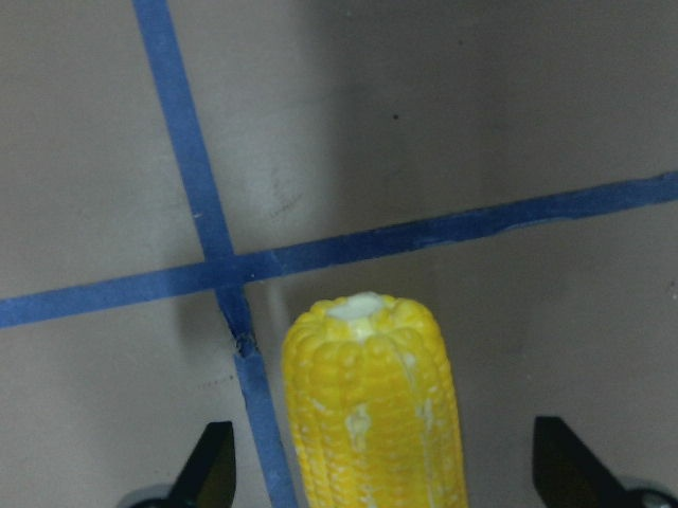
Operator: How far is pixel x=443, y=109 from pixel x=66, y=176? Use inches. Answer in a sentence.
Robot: The vector from pixel x=443, y=109 to pixel x=66, y=176 has a length of 4.7 inches.
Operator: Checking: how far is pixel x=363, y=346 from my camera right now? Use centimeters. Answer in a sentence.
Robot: In camera coordinates, pixel x=363, y=346 has a depth of 13.2 centimeters.
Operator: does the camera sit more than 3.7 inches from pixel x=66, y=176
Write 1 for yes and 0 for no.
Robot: 1
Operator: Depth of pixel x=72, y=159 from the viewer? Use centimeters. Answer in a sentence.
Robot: In this image, the depth of pixel x=72, y=159 is roughly 15.3 centimeters.
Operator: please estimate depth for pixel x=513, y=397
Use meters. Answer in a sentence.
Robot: The depth of pixel x=513, y=397 is 0.185 meters.
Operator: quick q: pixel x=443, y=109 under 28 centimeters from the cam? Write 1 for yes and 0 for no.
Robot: 1
